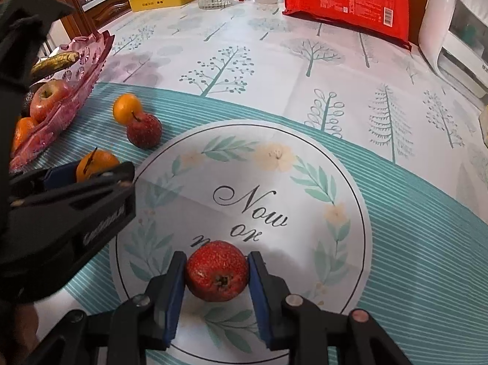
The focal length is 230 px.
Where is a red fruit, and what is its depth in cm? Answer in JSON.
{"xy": [216, 271], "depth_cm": 10.3}
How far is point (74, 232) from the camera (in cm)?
6.6
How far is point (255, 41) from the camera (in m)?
0.277
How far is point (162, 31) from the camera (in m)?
0.334
